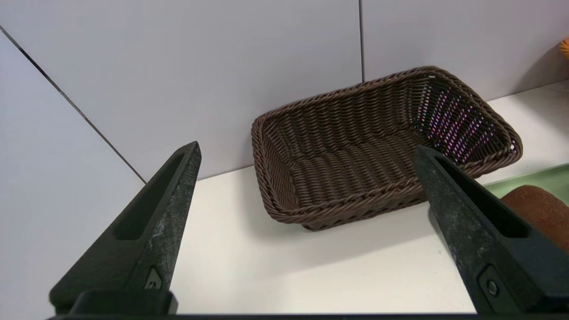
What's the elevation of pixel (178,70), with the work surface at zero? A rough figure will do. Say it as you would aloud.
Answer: Twenty-one centimetres.
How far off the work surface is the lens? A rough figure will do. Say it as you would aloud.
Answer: Thirty-six centimetres.
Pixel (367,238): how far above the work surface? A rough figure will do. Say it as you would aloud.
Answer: Zero centimetres.
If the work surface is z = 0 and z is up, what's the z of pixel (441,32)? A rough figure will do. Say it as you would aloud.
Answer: Fifteen centimetres.
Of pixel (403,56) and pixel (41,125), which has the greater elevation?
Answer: Pixel (41,125).
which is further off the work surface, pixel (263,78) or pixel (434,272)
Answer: Pixel (263,78).
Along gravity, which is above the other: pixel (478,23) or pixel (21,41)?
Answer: Pixel (21,41).
